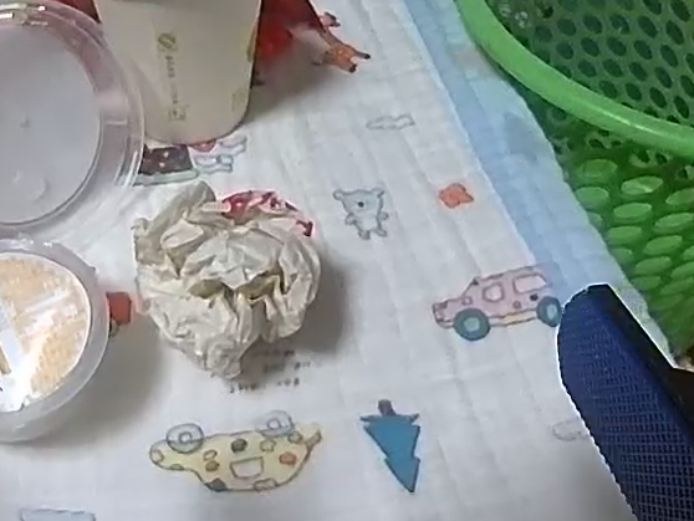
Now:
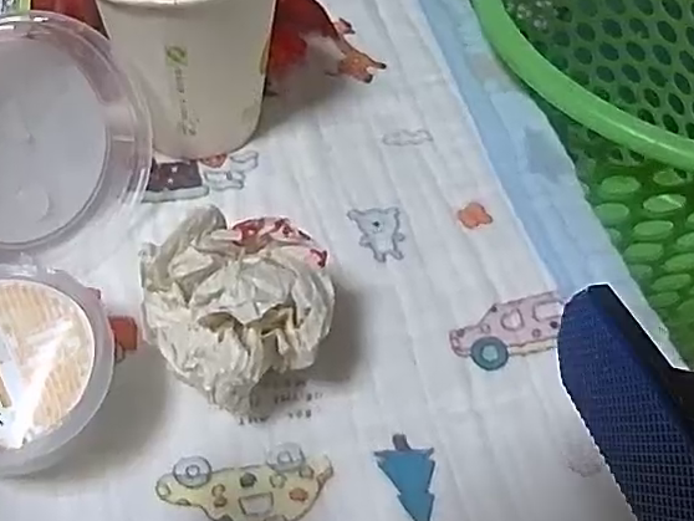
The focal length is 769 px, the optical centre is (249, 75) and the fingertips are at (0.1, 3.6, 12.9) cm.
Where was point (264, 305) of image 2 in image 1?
[252, 272]
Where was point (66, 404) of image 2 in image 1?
[62, 370]
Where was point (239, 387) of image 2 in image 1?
[229, 351]
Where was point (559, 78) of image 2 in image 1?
[539, 66]
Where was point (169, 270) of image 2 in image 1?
[162, 242]
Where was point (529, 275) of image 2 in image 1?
[509, 251]
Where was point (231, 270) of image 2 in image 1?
[221, 239]
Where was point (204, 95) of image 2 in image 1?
[194, 81]
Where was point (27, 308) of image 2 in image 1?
[26, 279]
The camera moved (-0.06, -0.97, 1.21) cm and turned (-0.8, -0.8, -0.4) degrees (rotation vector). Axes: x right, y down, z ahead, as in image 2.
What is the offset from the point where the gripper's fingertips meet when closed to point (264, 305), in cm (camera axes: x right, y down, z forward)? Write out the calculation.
In image 1: (252, 272)
Lens distortion: too large to triangulate
Depth ≈ 20.4 cm
Right of the camera ≈ 0.4 cm
Down from the camera ≈ 6.3 cm
From the fingertips = (right, down, depth) - fingertips = (0.4, 6.3, 20.4) - (0.1, 3.6, 12.9) = (0.3, 2.7, 7.5) cm
Would closing now pinch that exact spot? no
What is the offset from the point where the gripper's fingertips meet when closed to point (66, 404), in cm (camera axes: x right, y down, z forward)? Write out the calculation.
In image 1: (62, 370)
Lens distortion: too large to triangulate
Depth ≈ 19.6 cm
Right of the camera ≈ -5.1 cm
Down from the camera ≈ 9.2 cm
From the fingertips = (right, down, depth) - fingertips = (-5.1, 9.2, 19.6) - (0.1, 3.6, 12.9) = (-5.2, 5.6, 6.7) cm
Would closing now pinch that exact spot? no
